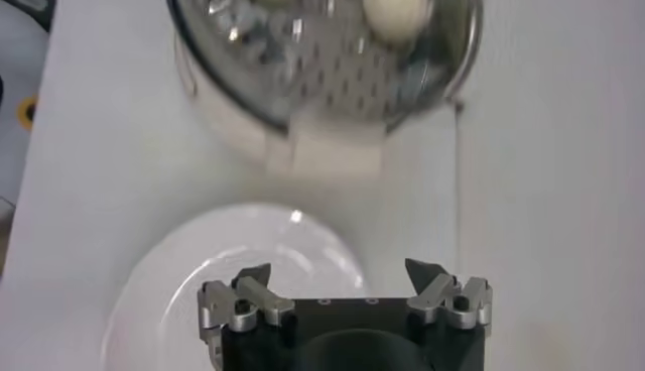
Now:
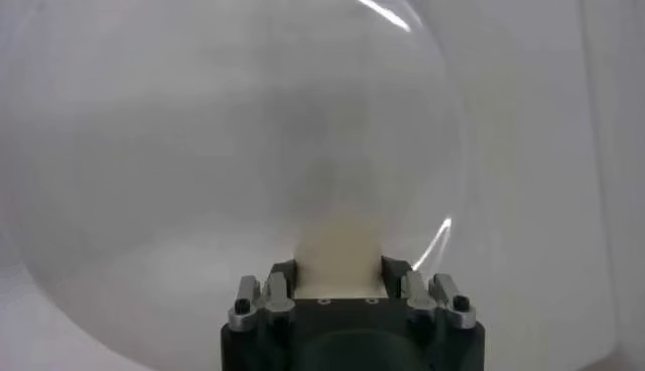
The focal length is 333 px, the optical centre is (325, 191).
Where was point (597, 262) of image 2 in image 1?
out of view
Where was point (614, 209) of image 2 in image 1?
out of view
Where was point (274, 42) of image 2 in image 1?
[272, 273]
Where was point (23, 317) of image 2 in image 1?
out of view
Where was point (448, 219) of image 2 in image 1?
out of view
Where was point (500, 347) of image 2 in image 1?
out of view
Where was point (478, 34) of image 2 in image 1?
[388, 278]
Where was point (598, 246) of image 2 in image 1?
out of view
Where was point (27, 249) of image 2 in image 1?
out of view
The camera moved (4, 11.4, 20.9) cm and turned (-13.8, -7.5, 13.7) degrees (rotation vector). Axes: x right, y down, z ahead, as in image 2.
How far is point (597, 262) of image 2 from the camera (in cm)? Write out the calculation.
Same point in image 1: out of view, so can't triangulate
Estimated depth ≈ 33.5 cm
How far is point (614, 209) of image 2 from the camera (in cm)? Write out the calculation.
Same point in image 1: out of view, so can't triangulate
Estimated depth ≈ 33.5 cm
